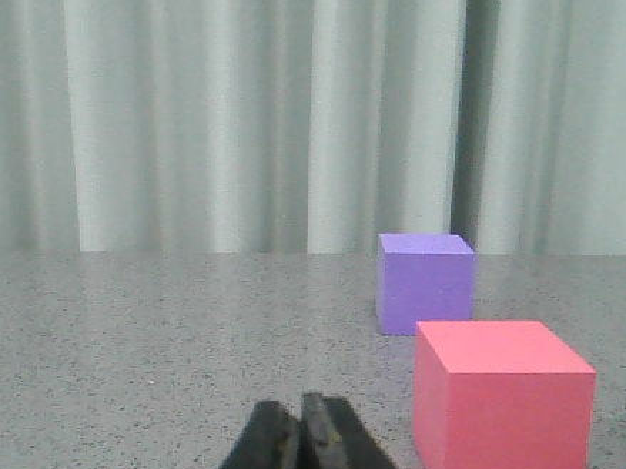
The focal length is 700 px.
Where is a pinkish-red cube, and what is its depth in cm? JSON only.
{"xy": [504, 392], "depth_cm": 28.2}
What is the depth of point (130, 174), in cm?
70.6
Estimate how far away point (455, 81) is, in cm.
67.0
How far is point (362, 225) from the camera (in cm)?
72.2
